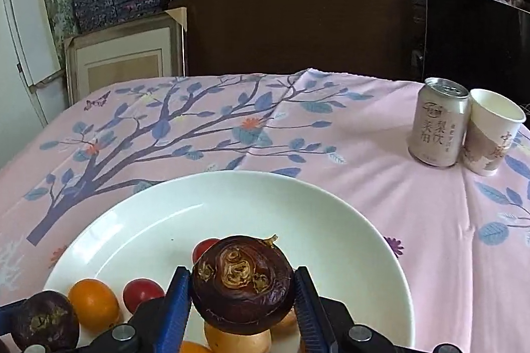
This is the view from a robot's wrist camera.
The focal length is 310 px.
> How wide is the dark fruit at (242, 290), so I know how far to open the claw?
1.4 inches.
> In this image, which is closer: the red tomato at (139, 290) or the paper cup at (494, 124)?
The red tomato.
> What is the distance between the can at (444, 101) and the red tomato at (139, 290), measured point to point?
12.8 inches.
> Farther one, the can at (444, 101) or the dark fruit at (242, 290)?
The can.
